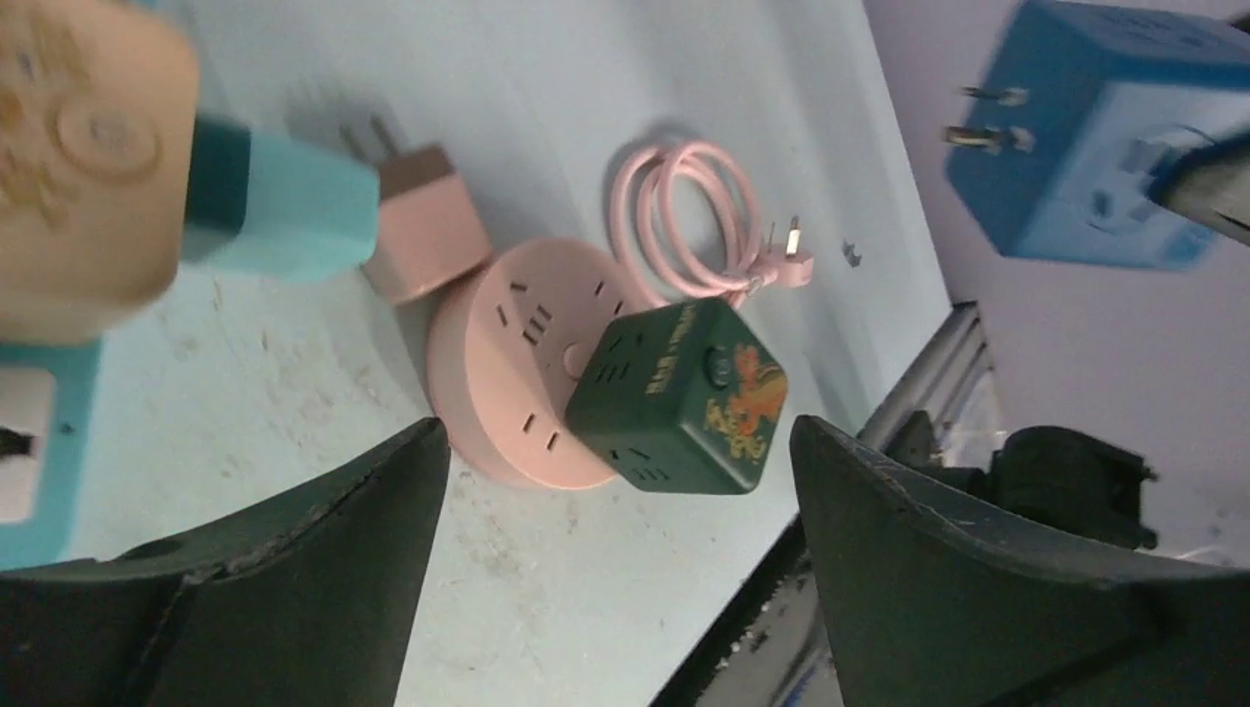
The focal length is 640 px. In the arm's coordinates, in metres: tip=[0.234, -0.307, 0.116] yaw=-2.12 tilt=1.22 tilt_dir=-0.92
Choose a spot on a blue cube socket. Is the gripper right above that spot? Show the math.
Blue cube socket: pixel (1113, 92)
Where the gripper would land: (402, 444)
Offset right in the image ≈ 0.082 m
Offset up in the image ≈ 0.083 m
Image right, in the arm's axes = (cos(yaw), sin(yaw)) = (cos(-2.12), sin(-2.12)) = (-0.522, -0.853)
Image up, in the arm's axes = (-sin(yaw), cos(yaw)) = (0.853, -0.522)
Move = offset right * image right + offset up * image up = 0.082 * (-0.522, -0.853) + 0.083 * (0.853, -0.522) = (0.028, -0.113) m
Goal = tip + move = (0.234, -0.307) + (0.028, -0.113) = (0.262, -0.420) m
Distance to move = sqrt(0.028^2 + (-0.113)^2) = 0.116 m
Lined up (within 0.02 m)? 0.116 >= 0.02, so no
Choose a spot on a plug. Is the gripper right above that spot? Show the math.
Plug: pixel (431, 231)
Where the gripper would land: (402, 444)
Offset right in the image ≈ -0.006 m, after correcting for the viewing angle (in raw pixels, the point is right of the landing spot)
Offset up in the image ≈ 0.071 m
Image right, in the arm's axes = (cos(yaw), sin(yaw)) = (cos(-2.12), sin(-2.12)) = (-0.522, -0.853)
Image up, in the arm's axes = (-sin(yaw), cos(yaw)) = (0.853, -0.522)
Move = offset right * image right + offset up * image up = -0.006 * (-0.522, -0.853) + 0.071 * (0.853, -0.522) = (0.064, -0.032) m
Goal = tip + move = (0.234, -0.307) + (0.064, -0.032) = (0.298, -0.339) m
Distance to move = sqrt(0.064^2 + (-0.032)^2) = 0.072 m
Lined up (within 0.02 m)? 0.072 >= 0.02, so no
